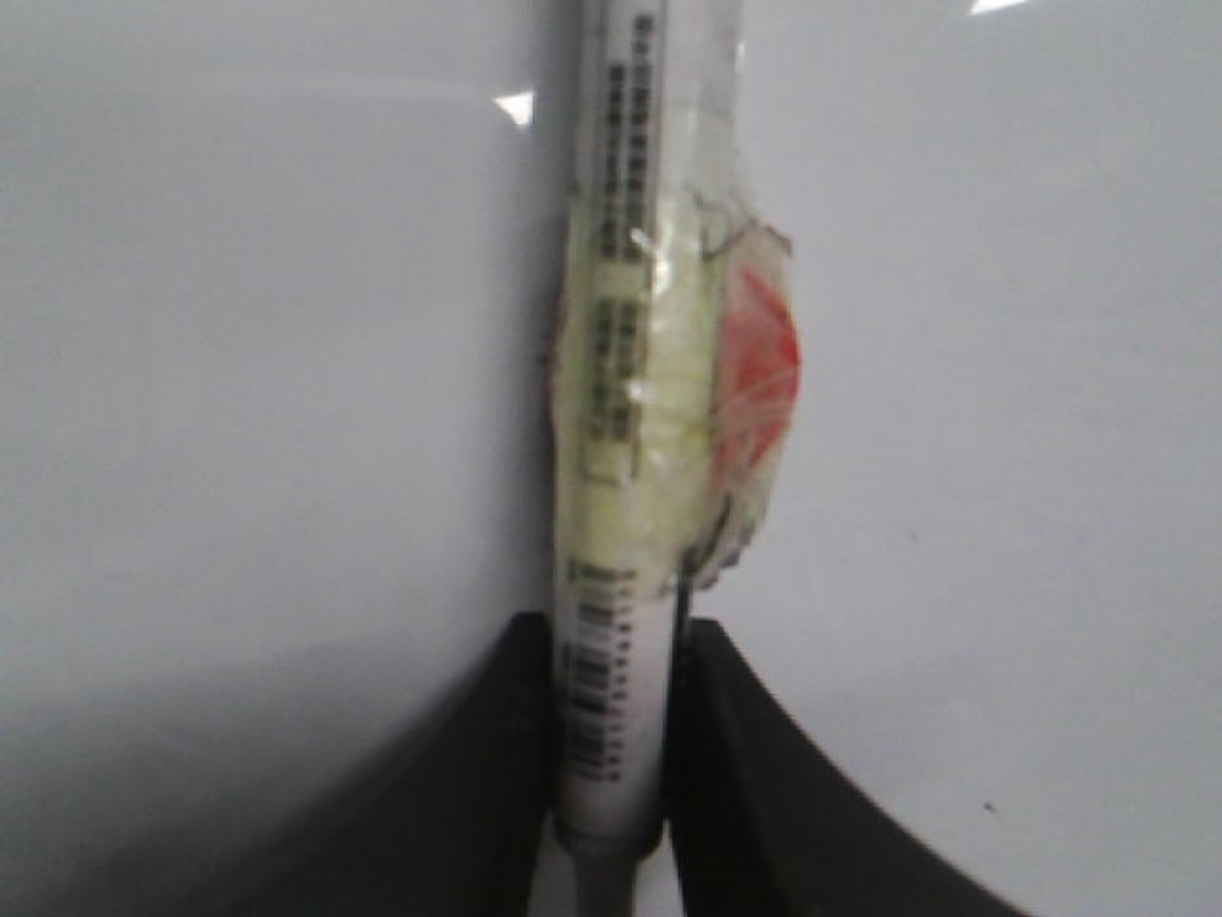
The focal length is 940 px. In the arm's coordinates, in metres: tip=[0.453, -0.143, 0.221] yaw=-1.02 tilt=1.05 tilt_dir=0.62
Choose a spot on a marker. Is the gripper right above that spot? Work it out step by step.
Marker: pixel (621, 383)
Where the gripper would land: (608, 687)
Gap right in the picture ≈ 0.005 m
Gap up in the picture ≈ 0.006 m
Picture right, in the arm's axes = (cos(yaw), sin(yaw)) = (cos(-1.02), sin(-1.02)) = (0.523, -0.852)
Picture up, in the arm's axes = (-sin(yaw), cos(yaw)) = (0.852, 0.523)
Move = gap right · picture right + gap up · picture up = 0.005 · (0.523, -0.852) + 0.006 · (0.852, 0.523) = (0.008, -0.001) m
Goal = tip + move = (0.453, -0.143) + (0.008, -0.001) = (0.461, -0.144) m
Length of the move = √(0.008² + (-0.001)²) = 0.008 m
Lined up (within 0.02 m)? 0.008 < 0.02, so yes
